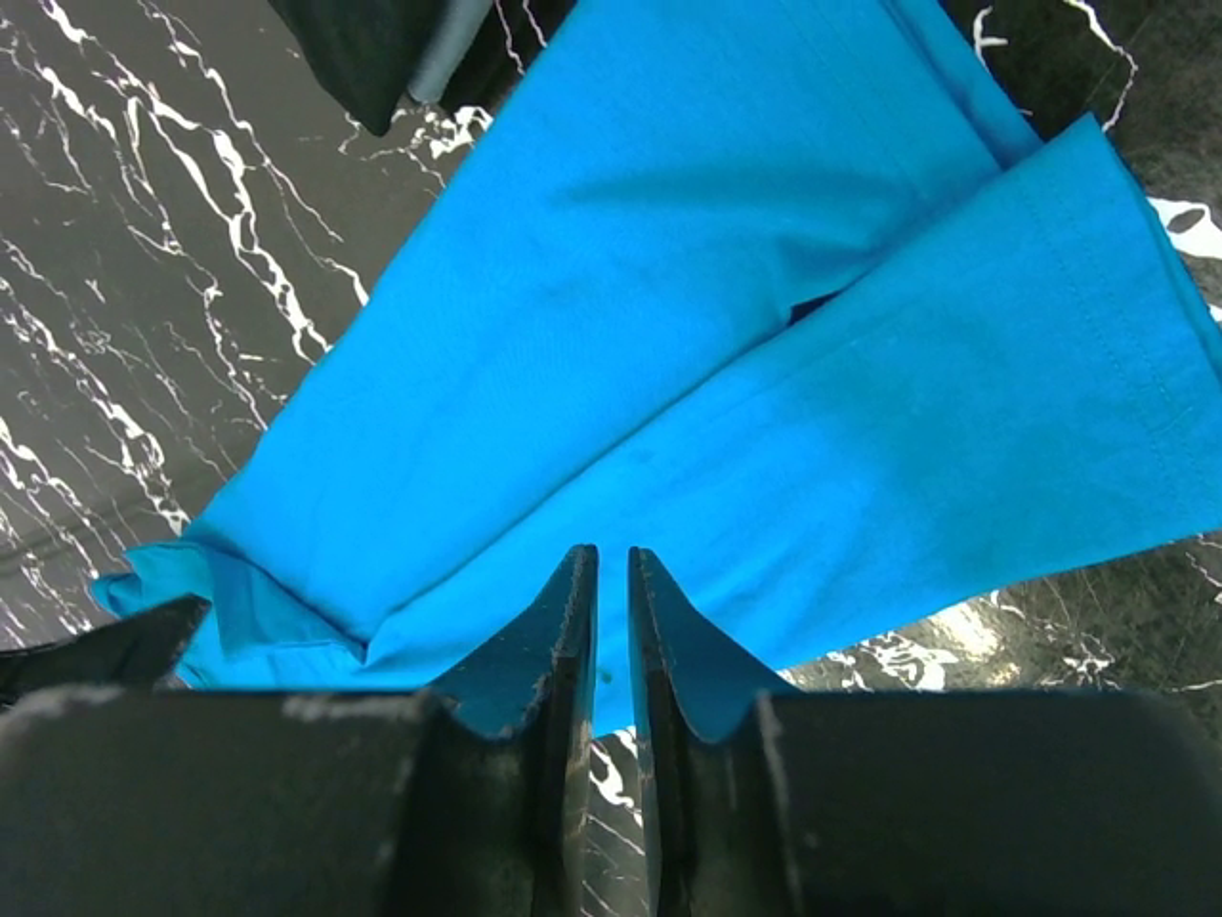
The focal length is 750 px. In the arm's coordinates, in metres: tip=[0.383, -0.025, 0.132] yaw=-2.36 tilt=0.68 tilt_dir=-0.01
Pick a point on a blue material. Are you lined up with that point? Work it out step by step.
Blue material: at (569, 367)
Where the gripper would land, going straight down: (789, 401)
Error right in the picture ≈ -0.083 m
Error up in the picture ≈ 0.002 m
Picture right, in the arm's axes = (cos(yaw), sin(yaw)) = (cos(-2.36), sin(-2.36)) = (-0.710, -0.704)
Picture up, in the arm's axes = (-sin(yaw), cos(yaw)) = (0.704, -0.710)
Move = error right × picture right + error up × picture up = -0.083 × (-0.710, -0.704) + 0.002 × (0.704, -0.710) = (0.060, 0.057) m
Goal = tip + move = (0.383, -0.025) + (0.060, 0.057) = (0.443, 0.032) m
Length of the move = √(0.060² + 0.057²) = 0.083 m
Lined up (within 0.02 m)? 0.083 ≥ 0.02, so no
